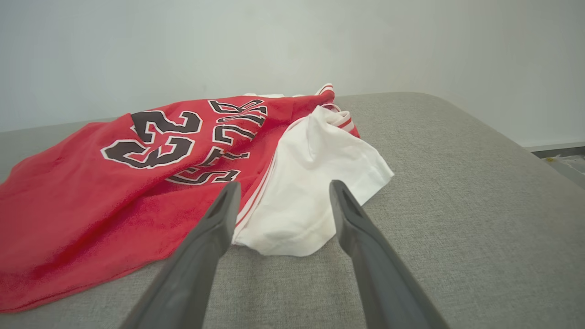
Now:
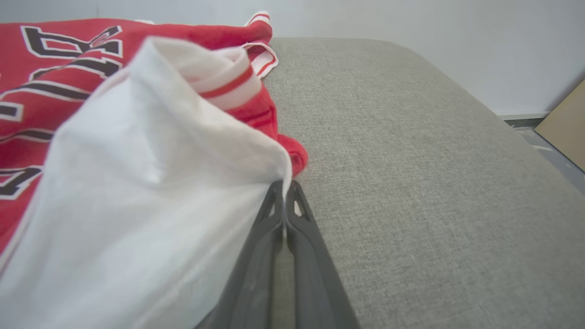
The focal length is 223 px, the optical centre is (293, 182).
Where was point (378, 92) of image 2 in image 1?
[412, 128]
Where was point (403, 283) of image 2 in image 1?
[436, 222]
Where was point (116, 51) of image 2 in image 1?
[264, 112]
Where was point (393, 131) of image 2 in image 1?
[425, 151]
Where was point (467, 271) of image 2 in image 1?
[477, 220]
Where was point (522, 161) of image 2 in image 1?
[523, 167]
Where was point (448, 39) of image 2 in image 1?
[472, 85]
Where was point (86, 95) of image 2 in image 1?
[252, 134]
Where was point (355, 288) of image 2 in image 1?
[409, 223]
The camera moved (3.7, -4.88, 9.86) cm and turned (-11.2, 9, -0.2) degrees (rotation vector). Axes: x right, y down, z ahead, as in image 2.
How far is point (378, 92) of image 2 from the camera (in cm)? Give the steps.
Same point in image 1: (412, 128)
Lens distortion: small
Without the rotation = (412, 128) rotated by (11.2, -9, 0.2) degrees = (377, 85)
Parallax in y = 85 − 92 = -7 px, too small to triangulate
Depth ≈ 20.1 cm
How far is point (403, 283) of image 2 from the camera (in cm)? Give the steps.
Same point in image 1: (436, 222)
Lens distortion: small
Without the rotation = (436, 222) rotated by (11.2, -9, 0.2) degrees = (389, 177)
Parallax in y = 177 − 283 = -106 px
Pixels from centre = 177 − 182 = -5 px
Depth = (focal length × move down − pixels from centre × move ahead) / parallax = (223 × (-4.88) − (-5) × 9.86) / (-106) = (-1088.24 − (-49.3)) / (-106) = -1038.94 / (-106) = 9.8 cm
